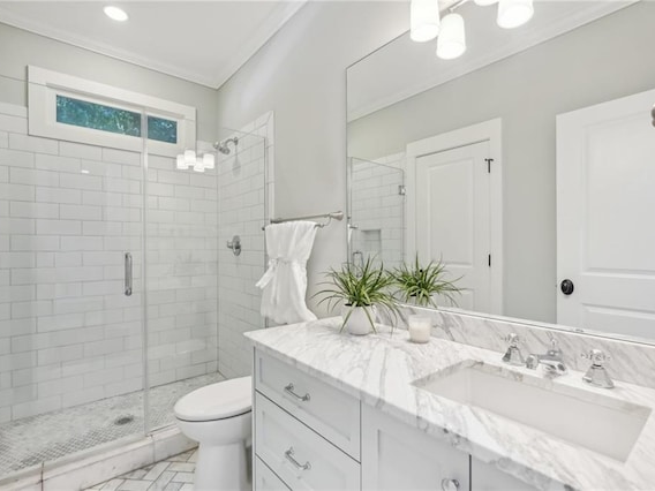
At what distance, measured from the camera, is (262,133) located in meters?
2.39

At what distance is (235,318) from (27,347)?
1.24 metres

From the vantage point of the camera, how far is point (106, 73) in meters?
2.59

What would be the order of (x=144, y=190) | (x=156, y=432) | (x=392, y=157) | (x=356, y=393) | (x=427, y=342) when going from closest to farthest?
(x=356, y=393)
(x=427, y=342)
(x=392, y=157)
(x=156, y=432)
(x=144, y=190)

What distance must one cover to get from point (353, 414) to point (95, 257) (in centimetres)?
224

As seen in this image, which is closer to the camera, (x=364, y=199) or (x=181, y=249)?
(x=364, y=199)

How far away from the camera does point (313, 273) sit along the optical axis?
6.45 ft

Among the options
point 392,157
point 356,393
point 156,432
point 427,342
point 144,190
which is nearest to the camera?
point 356,393

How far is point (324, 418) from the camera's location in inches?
38.1

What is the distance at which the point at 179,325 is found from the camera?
2.43 m

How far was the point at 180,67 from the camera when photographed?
111 inches

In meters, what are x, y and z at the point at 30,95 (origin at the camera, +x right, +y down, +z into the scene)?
(-1.89, -0.96, 2.27)

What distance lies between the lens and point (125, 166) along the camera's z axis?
243 cm

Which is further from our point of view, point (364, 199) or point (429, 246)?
point (364, 199)

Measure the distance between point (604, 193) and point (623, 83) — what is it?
286mm

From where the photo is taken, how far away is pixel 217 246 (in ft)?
8.27

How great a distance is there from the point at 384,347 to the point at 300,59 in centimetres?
170

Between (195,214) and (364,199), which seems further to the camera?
(195,214)

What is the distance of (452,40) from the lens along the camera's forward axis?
1267 mm

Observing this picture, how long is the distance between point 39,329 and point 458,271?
2500 millimetres

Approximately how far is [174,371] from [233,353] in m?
0.40

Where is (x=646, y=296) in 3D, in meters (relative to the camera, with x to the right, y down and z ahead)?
(0.80, 0.13, 0.87)

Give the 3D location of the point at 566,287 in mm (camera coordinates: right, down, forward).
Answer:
(691, 122, 1001)
